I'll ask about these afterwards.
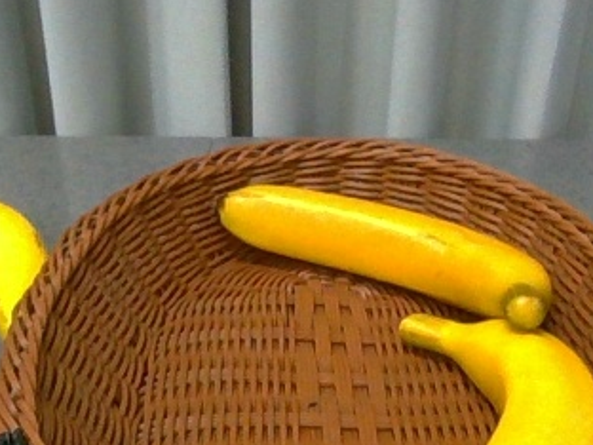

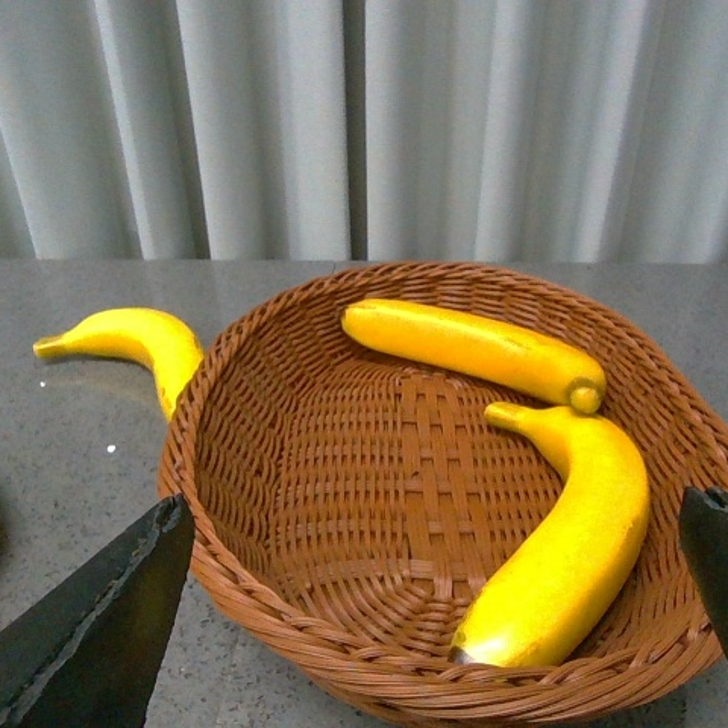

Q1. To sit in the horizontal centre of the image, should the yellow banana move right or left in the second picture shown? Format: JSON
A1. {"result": "left"}

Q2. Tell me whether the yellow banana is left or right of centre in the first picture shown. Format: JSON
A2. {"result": "right"}

